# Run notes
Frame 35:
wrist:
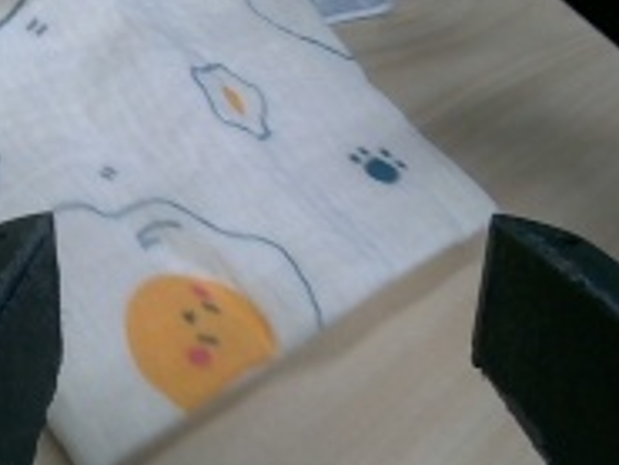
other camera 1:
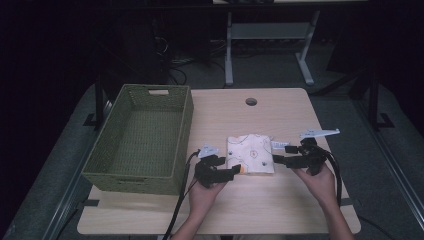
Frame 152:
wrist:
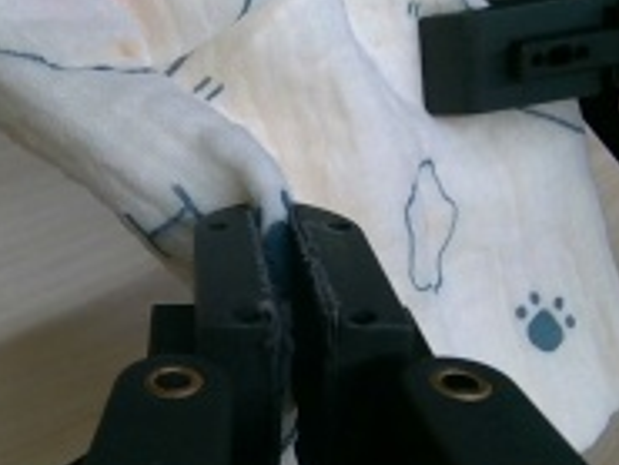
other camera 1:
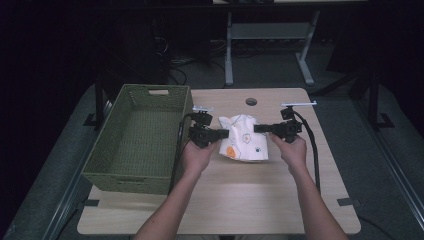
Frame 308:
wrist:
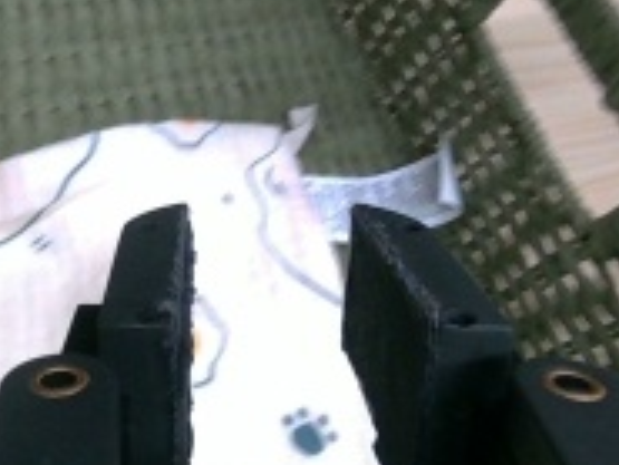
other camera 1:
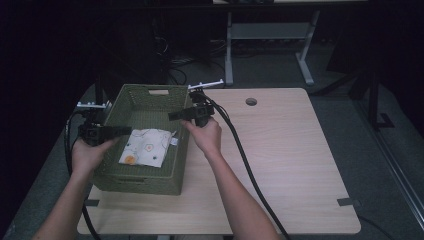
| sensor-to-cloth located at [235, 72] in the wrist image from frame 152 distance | 113 millimetres |
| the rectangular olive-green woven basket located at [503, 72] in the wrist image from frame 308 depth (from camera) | 269 millimetres |
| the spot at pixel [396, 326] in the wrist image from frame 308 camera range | 87 millimetres |
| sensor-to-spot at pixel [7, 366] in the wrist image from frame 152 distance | 205 millimetres |
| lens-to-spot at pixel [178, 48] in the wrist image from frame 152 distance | 104 millimetres |
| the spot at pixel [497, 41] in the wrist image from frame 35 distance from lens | 342 millimetres |
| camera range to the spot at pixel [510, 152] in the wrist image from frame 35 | 288 millimetres |
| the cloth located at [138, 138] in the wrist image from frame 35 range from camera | 181 millimetres |
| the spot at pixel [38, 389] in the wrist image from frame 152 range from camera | 207 millimetres |
